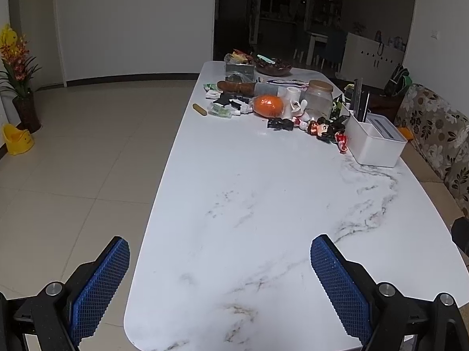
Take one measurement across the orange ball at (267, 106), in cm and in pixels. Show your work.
True size ≈ 10.7 cm
Endpoints: (252, 106), (283, 106)
Size in the image = 283 - 252 = 31 px
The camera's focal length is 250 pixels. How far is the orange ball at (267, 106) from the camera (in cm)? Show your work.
Depth = focal length * true size / size in the image = 250 * 10.7 / 31 = 86.3 cm
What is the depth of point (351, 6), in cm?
424.6
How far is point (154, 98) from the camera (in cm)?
271.2
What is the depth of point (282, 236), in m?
0.46
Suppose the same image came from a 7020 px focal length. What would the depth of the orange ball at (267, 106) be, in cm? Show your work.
Depth = focal length * true size / size in the image = 7020 * 10.7 / 31 = 2423.0 cm
